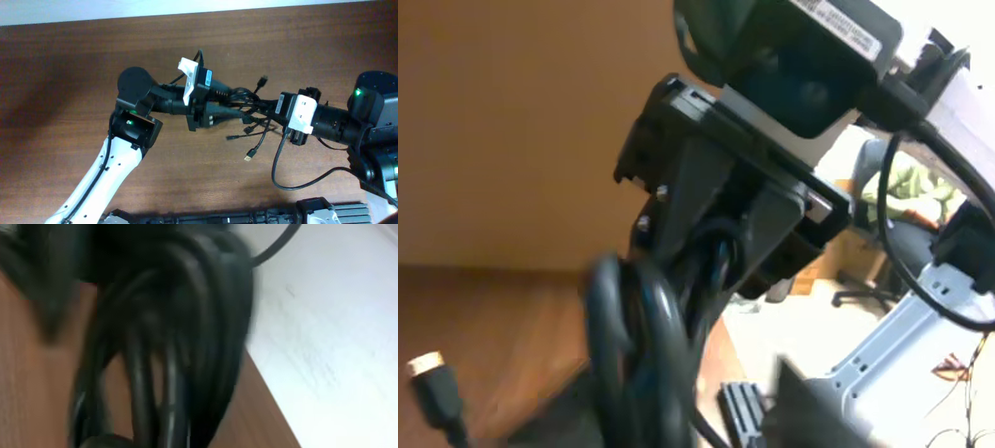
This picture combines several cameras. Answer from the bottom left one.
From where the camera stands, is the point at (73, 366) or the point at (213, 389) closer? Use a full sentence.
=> Of the point at (73, 366) and the point at (213, 389), the camera is closer to the point at (213, 389).
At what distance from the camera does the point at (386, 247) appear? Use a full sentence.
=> Looking through the camera, the point at (386, 247) is about 0.603 m away.
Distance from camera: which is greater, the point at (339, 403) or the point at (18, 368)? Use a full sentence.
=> Comparing the point at (339, 403) with the point at (18, 368), the object at greater depth is the point at (339, 403).
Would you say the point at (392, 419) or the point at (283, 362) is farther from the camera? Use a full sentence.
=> Of the point at (392, 419) and the point at (283, 362), the one farther from the camera is the point at (283, 362).
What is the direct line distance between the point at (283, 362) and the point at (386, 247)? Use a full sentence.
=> Measured in 3D, the distance from the point at (283, 362) to the point at (386, 247) is 0.280 m.
